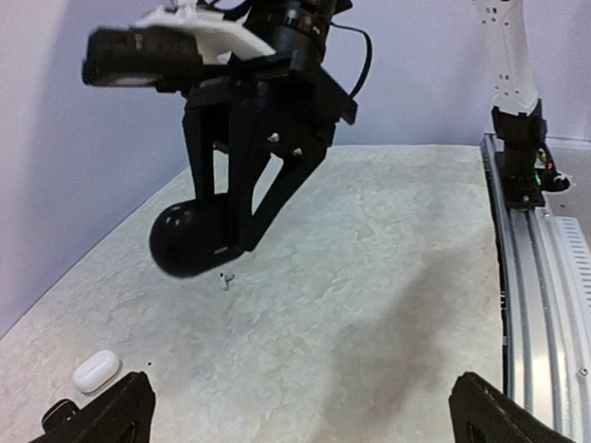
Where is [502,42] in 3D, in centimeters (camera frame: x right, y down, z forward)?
(27.4, -23.5, 38.2)

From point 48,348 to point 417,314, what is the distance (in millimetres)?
510

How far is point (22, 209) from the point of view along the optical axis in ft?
1.70

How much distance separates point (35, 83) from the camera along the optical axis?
0.51 meters

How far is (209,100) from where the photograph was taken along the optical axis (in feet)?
0.63

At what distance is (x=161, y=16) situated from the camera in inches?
5.19

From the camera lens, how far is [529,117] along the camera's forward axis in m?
0.44

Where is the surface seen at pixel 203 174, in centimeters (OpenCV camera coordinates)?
(-5.2, -2.7, 20.1)

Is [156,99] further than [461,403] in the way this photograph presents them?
Yes

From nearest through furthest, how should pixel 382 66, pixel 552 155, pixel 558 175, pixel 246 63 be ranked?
pixel 246 63 < pixel 558 175 < pixel 552 155 < pixel 382 66

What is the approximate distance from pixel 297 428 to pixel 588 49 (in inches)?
33.43

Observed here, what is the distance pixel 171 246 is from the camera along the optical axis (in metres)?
0.17

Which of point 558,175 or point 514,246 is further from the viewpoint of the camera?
point 558,175

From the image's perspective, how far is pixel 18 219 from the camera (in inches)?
20.08

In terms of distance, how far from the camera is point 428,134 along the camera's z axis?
2.576ft

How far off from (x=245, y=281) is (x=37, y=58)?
0.56 metres

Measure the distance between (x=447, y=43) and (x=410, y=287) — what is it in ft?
1.78

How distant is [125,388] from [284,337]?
12.77 inches

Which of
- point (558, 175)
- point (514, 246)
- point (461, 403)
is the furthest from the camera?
point (558, 175)

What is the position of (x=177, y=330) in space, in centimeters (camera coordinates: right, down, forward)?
(-15.0, 13.8, 42.8)

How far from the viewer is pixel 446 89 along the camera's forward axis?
70.9cm

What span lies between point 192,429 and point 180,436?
0.01m
